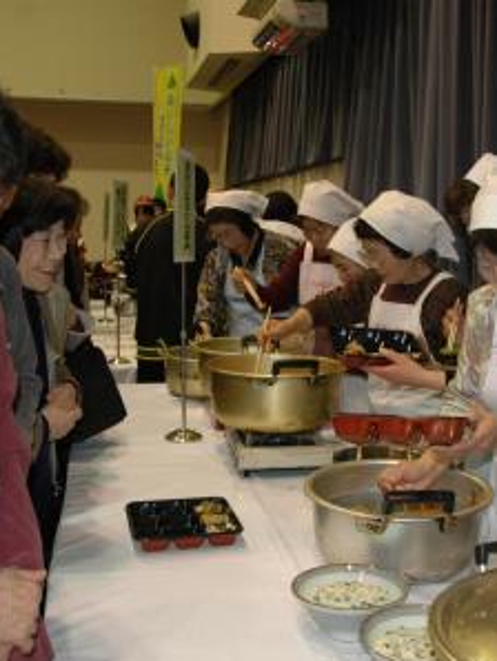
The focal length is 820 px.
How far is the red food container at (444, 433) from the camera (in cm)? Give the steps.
Opposite edges: (418, 425), (469, 425)
Actual size ≈ 9.6 cm
Size in the image = 469 - 418 = 51 px
Distance = focal length * actual size / size in the image = 820 * 9.6 / 51 = 154.4 cm
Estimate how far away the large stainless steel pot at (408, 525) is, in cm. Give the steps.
Opposite edges: (304, 484), (487, 509)
Actual size ≈ 26.7 cm
Size in the image = sqrt((487 - 304)^2 + (509 - 484)^2) = 185 px
Distance = focal length * actual size / size in the image = 820 * 26.7 / 185 = 118.3 cm
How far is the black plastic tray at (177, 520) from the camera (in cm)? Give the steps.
Opposite edges: (128, 526), (239, 519)
Actual size ≈ 20.2 cm
Size in the image = sqrt((239 - 128)^2 + (526 - 519)^2) = 111 px
Distance = focal length * actual size / size in the image = 820 * 20.2 / 111 = 149.2 cm
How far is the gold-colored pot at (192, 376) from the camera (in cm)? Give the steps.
Opposite edges: (189, 346), (189, 399)
Actual size ≈ 16.4 cm
Size in the image = 399 - 346 = 53 px
Distance = focal length * actual size / size in the image = 820 * 16.4 / 53 = 253.7 cm
